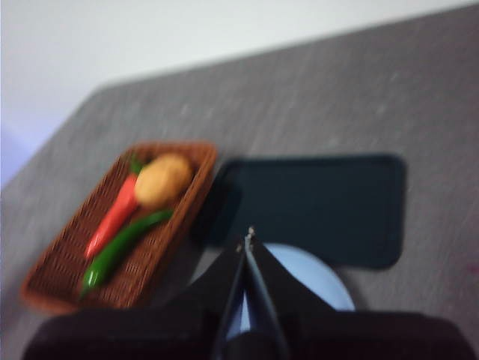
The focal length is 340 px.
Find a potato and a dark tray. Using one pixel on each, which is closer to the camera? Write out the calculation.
Potato: at (162, 179), depth ≈ 48.4 cm
Dark tray: at (314, 203), depth ≈ 43.3 cm
Depths: 43.3 < 48.4
Closer: dark tray
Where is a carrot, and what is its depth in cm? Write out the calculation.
Location: (113, 216)
Edges: (94, 255), (134, 188)
Apparent size = √((134 - 94)² + (255 - 188)²) = 78 px
Actual size ≈ 11.1 cm
Depth = focal length · actual size / apparent size = 340 · 11.1 / 78 = 48.4 cm
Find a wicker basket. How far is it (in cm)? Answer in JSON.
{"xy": [66, 248], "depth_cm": 48.5}
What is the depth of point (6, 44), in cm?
100.7
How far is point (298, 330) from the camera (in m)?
0.058
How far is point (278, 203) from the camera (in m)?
0.455
